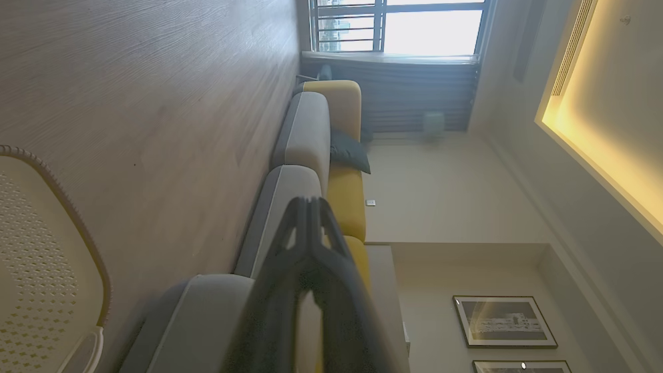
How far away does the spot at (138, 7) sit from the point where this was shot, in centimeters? 75.2 cm
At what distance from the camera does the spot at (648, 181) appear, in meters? 2.246 m
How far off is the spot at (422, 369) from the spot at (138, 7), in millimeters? 2495 mm
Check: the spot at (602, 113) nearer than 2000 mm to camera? no
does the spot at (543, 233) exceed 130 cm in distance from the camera yes
